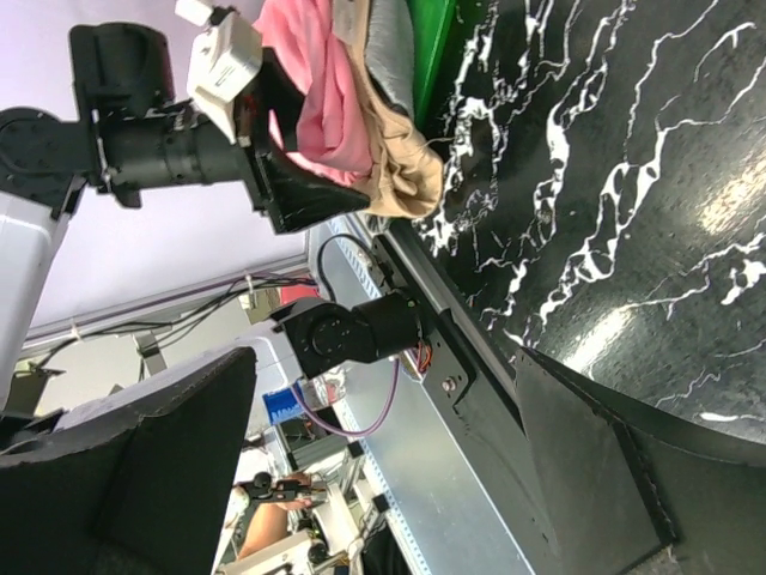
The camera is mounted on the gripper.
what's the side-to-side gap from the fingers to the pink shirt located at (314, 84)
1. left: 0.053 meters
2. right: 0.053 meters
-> 1
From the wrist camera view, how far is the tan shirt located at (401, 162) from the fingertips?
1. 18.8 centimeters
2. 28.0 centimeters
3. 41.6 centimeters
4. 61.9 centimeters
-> 2
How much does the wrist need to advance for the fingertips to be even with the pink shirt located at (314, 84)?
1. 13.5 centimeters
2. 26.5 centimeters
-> 2
